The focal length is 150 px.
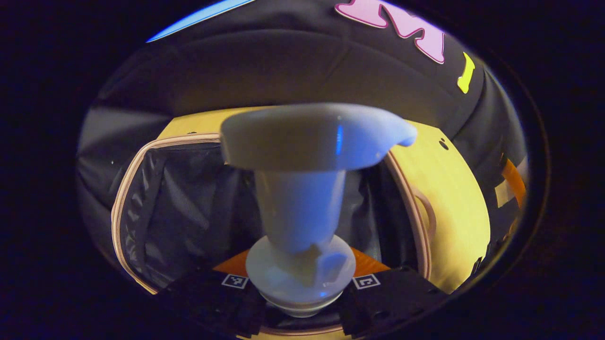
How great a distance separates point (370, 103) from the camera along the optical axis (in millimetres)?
369

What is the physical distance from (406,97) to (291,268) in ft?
1.726

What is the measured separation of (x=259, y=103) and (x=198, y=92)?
16.5cm

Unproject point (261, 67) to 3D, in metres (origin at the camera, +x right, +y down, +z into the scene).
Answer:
(-0.083, -0.246, 0.228)

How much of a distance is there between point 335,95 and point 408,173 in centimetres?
29.3

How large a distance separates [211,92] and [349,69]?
323 mm

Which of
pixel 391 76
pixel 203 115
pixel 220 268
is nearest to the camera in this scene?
pixel 220 268

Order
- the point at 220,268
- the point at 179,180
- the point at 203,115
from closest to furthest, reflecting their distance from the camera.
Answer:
the point at 220,268, the point at 179,180, the point at 203,115

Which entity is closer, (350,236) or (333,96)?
(350,236)

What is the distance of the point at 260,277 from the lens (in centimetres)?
6.7

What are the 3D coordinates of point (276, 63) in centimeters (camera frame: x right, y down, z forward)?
(-5.2, -25.3, 22.3)

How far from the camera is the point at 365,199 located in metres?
0.245

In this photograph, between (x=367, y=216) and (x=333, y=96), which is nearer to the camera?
(x=367, y=216)

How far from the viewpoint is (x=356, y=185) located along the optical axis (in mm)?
262

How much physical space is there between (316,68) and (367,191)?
305 millimetres

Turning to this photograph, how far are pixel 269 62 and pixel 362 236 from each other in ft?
1.305

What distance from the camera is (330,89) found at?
315mm

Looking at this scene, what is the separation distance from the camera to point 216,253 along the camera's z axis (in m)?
0.156

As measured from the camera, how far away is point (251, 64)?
215 mm

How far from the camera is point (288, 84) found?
289 millimetres

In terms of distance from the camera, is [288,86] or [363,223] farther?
[288,86]

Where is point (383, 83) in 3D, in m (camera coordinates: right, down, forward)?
(0.210, -0.267, 0.284)

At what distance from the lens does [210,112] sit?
0.332 metres
